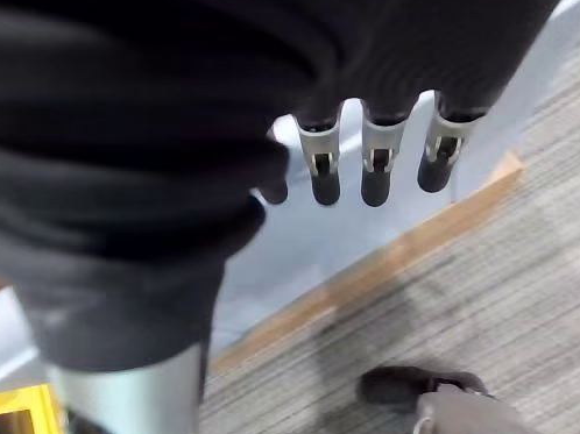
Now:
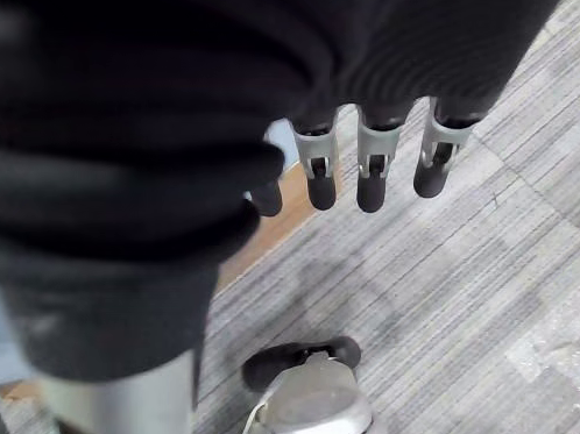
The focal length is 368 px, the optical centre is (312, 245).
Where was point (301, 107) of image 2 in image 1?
on the gripper
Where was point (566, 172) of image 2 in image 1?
out of view
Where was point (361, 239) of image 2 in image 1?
[503, 274]
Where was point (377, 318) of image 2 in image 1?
[510, 361]
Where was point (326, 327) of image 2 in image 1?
[450, 359]
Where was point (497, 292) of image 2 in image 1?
out of view
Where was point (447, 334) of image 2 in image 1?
out of view
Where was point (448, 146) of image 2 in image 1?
on the gripper
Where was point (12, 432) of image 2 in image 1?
hidden
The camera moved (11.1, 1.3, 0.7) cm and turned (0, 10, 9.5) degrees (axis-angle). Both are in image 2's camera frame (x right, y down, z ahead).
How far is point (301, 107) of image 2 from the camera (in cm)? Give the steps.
In image 1: it moves with the camera, so can't triangulate
Depth by eye: about 7.6 cm
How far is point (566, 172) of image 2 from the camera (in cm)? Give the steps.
In image 1: out of view, so can't triangulate
Depth by eye: about 56.9 cm
